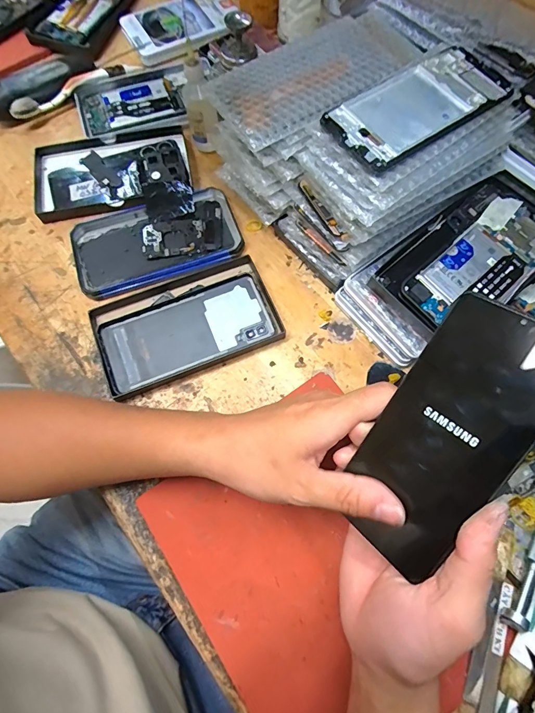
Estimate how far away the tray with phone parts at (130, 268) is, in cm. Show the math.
Opposite edges: (75, 268), (235, 219)
Actual span ≈ 18.2 cm
Apparent span = √((235 − 75)² + (268 − 219)²) = 167 px
Focal length ≈ 380 px
Depth = focal length × actual span / apparent span = 380 × 18.2 / 167 = 41.4 cm
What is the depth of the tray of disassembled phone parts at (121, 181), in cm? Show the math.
Opposite edges: (34, 186), (189, 160)
Actual span ≈ 18.4 cm
Apparent span = √((189 − 34)² + (186 − 160)²) = 157 px
Depth = focal length × actual span / apparent span = 380 × 18.4 / 157 = 44.5 cm
